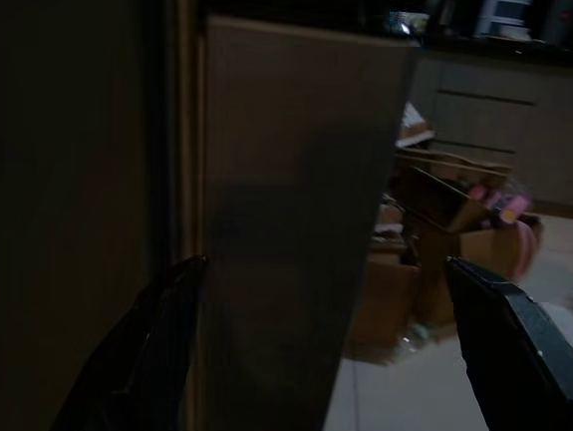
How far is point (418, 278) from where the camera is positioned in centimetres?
91.3

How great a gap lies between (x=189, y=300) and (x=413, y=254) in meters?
0.90

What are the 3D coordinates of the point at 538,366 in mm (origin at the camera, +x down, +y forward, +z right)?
(27, 69, 45)

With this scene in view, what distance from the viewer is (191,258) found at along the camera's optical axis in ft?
0.37

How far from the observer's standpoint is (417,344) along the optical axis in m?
0.98

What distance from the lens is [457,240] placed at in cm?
94.8

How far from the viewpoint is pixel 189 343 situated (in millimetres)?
96

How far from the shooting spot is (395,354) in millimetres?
963

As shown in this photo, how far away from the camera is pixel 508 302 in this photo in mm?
79

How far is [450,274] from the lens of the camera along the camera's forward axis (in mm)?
104

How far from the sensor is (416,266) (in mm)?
914

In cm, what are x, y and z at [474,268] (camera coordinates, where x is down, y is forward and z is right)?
(1.3, 9.8, 4.7)

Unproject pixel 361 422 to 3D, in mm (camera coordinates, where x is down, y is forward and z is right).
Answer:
(460, 869, 166)
